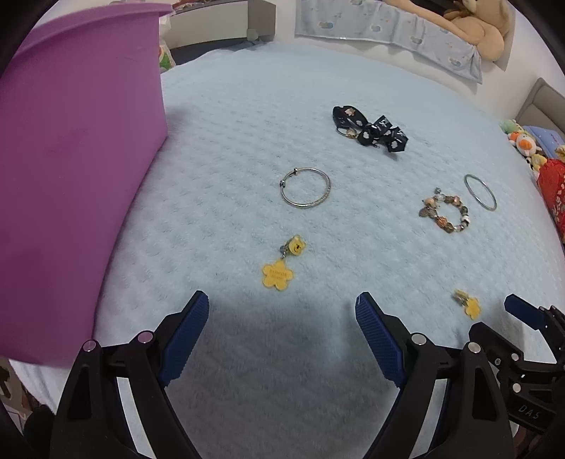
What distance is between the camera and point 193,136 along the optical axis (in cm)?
23.7

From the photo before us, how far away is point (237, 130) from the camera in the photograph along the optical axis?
242mm

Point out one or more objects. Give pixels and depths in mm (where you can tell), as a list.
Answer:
- black bow clip [369,130]: 226 mm
- purple plastic bin [70,169]
- plain silver bangle [479,192]
- thin silver bangle [304,188]
- yellow flower earring [278,271]: 144 mm
- light blue blanket [246,123]: 254 mm

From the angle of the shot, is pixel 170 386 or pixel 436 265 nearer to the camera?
pixel 170 386

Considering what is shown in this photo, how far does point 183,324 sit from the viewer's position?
8.3 cm

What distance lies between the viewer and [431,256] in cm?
15.6

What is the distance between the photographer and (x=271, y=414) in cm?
9.2

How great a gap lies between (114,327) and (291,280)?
135 millimetres

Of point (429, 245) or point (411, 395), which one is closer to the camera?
point (411, 395)

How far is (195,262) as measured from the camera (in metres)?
0.14

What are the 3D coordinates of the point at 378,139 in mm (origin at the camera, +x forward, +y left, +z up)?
(236, -122, 122)

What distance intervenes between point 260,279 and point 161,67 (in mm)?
897

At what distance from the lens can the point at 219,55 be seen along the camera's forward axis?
1.876 feet

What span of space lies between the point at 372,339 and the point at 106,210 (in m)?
0.20

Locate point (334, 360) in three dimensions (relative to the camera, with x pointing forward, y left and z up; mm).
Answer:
(112, -31, -75)

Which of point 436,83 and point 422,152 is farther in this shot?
point 436,83

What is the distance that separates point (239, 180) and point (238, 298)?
4.30 inches

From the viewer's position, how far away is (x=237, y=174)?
0.20 m
